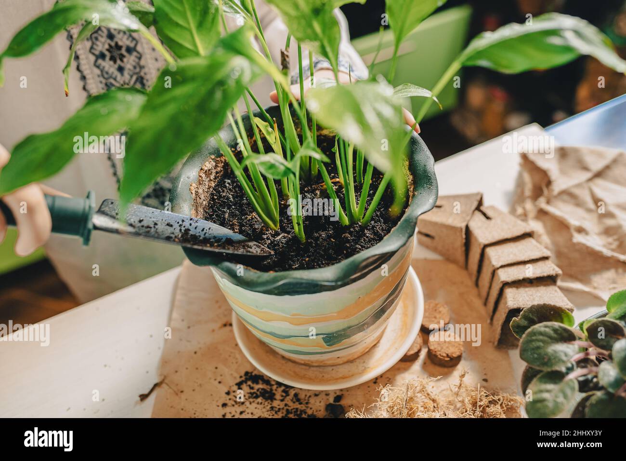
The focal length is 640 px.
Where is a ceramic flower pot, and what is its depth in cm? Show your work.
Pixel: (326, 291)
Edges: (194, 263), (405, 277)
Size in the image = sqrt((405 - 194)**2 + (277 - 263)**2) = 211 px
Physical size ~ 19.8 cm
Depth = focal length * physical size / size in the image = 640 * 19.8 / 211 = 60.1 cm
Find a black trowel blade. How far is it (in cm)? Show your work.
Pixel: (173, 230)
Edges: (96, 212), (272, 252)
Size in the image = sqrt((272 - 96)**2 + (252 - 212)**2) = 180 px
Physical size ~ 16.6 cm
Depth = focal length * physical size / size in the image = 640 * 16.6 / 180 = 59.0 cm
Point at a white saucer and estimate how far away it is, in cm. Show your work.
Pixel: (348, 370)
Edges: (260, 370), (418, 329)
Size in the image = sqrt((418 - 260)**2 + (370 - 329)**2) = 163 px
Physical size ~ 18.4 cm
Depth = focal length * physical size / size in the image = 640 * 18.4 / 163 = 72.2 cm
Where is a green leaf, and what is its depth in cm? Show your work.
Pixel: (184, 112)
Edges: (120, 196), (249, 31)
Size in the image = sqrt((249 - 120)**2 + (196 - 31)**2) = 209 px
Physical size ~ 14.4 cm
Depth = focal length * physical size / size in the image = 640 * 14.4 / 209 = 44.1 cm
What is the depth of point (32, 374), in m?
0.776
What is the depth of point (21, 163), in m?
0.476
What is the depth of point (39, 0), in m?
0.867
